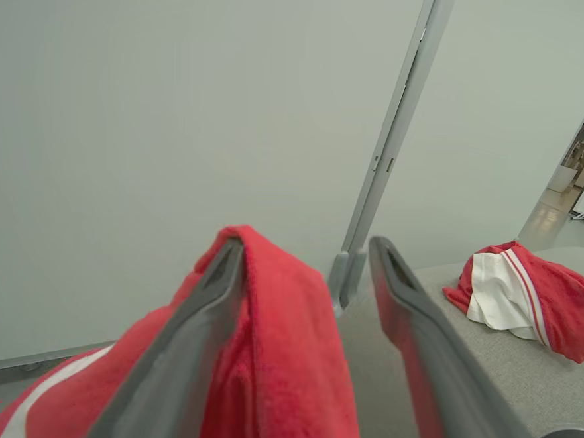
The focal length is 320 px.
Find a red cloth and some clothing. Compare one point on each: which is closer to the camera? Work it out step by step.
Red cloth: at (580, 310), depth ≈ 41.7 cm
Clothing: at (521, 293), depth ≈ 46.0 cm
Comparison: 41.7 < 46.0
Closer: red cloth
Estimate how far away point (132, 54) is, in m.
0.417
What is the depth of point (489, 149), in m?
0.970
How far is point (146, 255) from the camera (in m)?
0.570
